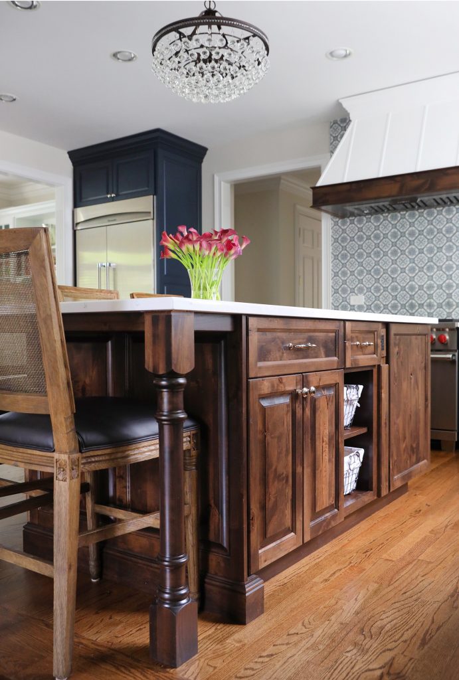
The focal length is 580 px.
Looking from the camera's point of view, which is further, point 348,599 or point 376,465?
point 376,465

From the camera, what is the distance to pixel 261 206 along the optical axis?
22.8ft

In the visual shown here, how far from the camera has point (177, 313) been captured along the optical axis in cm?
131

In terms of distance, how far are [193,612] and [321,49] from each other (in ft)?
11.1

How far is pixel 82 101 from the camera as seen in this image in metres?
4.43

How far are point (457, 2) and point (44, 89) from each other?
279cm

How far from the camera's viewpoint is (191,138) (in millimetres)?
5250

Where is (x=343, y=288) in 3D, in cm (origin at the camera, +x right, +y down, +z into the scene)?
(93, -42, 469)

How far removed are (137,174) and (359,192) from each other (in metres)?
2.11

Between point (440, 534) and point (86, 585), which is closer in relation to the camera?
point (86, 585)

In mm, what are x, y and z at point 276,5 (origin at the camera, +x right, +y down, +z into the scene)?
(256, -1813, 3137)

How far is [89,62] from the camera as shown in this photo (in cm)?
378

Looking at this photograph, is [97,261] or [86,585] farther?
[97,261]

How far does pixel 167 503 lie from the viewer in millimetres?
1343

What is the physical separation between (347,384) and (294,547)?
0.89 meters

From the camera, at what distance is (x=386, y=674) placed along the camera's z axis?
1.29m

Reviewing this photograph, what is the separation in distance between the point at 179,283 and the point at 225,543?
3912 mm

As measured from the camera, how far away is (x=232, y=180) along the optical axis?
5.48 m

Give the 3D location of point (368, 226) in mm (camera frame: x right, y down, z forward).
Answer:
(1106, -903, 4586)

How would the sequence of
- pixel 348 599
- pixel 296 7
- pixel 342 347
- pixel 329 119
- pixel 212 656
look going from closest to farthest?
1. pixel 212 656
2. pixel 348 599
3. pixel 342 347
4. pixel 296 7
5. pixel 329 119

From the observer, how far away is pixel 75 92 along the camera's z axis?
4.26 meters

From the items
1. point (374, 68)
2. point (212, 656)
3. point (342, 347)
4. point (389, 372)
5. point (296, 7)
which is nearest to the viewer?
point (212, 656)

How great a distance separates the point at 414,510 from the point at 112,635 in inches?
60.4
